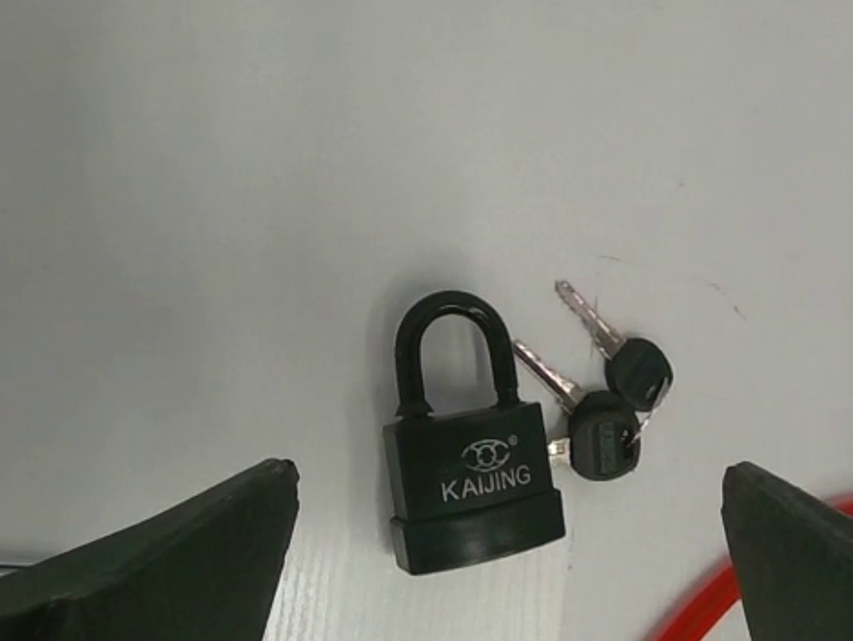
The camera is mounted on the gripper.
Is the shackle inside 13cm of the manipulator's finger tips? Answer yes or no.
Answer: Yes.
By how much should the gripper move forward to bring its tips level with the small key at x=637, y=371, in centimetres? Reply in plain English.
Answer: Approx. 10.0cm.
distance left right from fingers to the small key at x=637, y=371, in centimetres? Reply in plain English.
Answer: Should be 4.8cm to the right.
